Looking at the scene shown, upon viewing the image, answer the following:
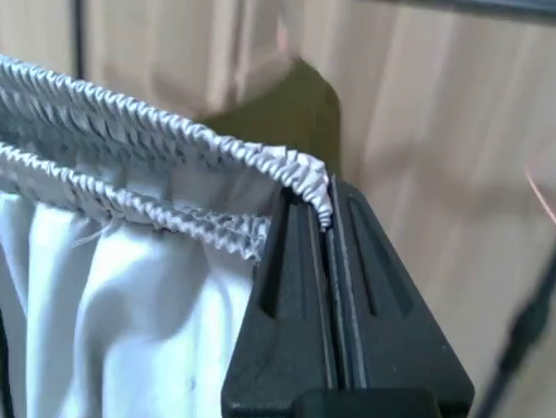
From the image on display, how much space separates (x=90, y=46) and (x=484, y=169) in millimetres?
675

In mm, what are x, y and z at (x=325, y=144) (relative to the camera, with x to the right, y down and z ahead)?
(74, -99, 626)

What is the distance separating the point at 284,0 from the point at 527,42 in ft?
1.045

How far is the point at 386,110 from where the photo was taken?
1.908ft

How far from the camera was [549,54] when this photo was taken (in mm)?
478

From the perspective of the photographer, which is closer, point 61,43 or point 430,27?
point 430,27

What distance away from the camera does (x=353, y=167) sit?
64.0cm

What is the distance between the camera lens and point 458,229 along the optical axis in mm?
617

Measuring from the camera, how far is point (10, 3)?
2.398 feet

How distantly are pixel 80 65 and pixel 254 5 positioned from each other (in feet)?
1.131

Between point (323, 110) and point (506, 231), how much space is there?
324mm

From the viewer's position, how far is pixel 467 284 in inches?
25.59

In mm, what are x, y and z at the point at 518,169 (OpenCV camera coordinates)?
(331, -54, 548)

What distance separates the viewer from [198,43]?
2.089 feet

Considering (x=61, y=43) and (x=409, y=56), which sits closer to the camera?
(x=409, y=56)

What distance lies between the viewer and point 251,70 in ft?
2.054

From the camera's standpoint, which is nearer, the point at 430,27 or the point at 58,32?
the point at 430,27

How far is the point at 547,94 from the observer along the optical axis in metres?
0.496

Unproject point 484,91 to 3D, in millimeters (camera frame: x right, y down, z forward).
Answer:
(271, -154, 522)

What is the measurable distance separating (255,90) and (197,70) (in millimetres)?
104

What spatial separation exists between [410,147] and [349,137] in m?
0.091
